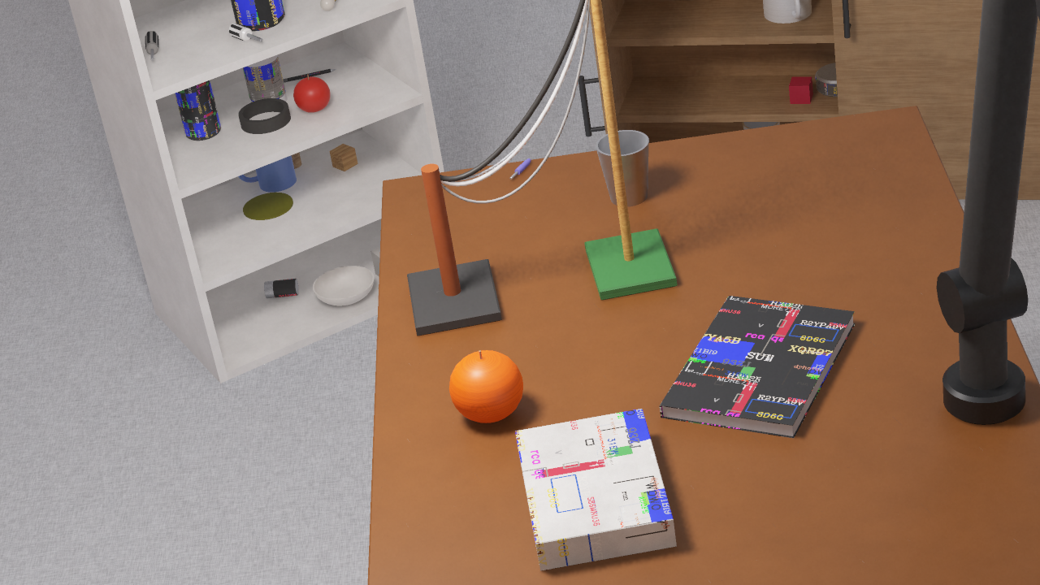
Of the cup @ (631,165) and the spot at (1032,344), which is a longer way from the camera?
The spot at (1032,344)
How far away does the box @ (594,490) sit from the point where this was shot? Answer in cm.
211 centimetres
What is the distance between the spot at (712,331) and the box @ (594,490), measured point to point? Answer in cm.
33 centimetres
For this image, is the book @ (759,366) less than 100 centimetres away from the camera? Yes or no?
No
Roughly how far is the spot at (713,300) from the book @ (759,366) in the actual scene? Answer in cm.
18 centimetres
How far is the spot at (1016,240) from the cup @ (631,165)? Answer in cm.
144 centimetres
